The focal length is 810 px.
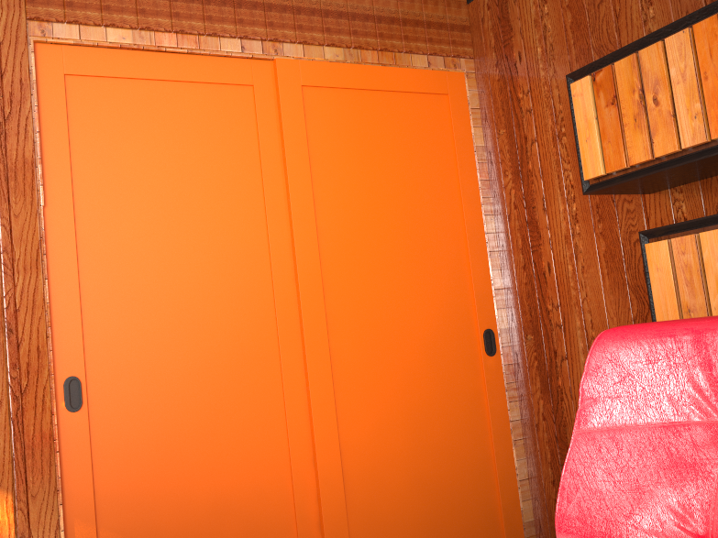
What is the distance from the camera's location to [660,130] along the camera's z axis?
87.3 inches

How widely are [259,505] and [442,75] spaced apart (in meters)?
1.85

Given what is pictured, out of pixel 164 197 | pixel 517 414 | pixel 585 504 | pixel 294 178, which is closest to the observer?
pixel 585 504

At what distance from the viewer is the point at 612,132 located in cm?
238

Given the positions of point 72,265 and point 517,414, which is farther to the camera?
point 517,414

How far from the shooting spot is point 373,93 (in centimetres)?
323

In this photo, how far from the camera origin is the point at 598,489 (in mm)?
1229

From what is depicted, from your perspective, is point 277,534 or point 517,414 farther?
point 517,414

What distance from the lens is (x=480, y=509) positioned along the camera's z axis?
3.20m

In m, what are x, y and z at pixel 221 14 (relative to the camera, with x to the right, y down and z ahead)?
(-0.50, -0.93, 2.94)

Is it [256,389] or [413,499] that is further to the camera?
[413,499]

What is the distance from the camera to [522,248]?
326cm

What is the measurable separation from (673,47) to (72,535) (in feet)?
7.42

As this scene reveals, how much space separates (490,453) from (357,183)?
3.92 ft

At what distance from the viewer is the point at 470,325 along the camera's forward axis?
329 cm

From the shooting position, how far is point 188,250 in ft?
9.28

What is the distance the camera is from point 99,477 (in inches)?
102

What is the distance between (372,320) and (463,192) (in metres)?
0.69

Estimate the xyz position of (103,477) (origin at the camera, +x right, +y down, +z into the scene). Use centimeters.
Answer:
(-81, 66, 260)

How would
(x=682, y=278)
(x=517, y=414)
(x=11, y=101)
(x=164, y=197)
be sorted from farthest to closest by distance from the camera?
(x=517, y=414), (x=164, y=197), (x=11, y=101), (x=682, y=278)

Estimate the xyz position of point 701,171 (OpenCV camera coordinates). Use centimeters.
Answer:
(99, -28, 233)

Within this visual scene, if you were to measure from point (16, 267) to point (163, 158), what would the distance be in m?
0.62

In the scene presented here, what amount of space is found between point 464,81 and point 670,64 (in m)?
1.35
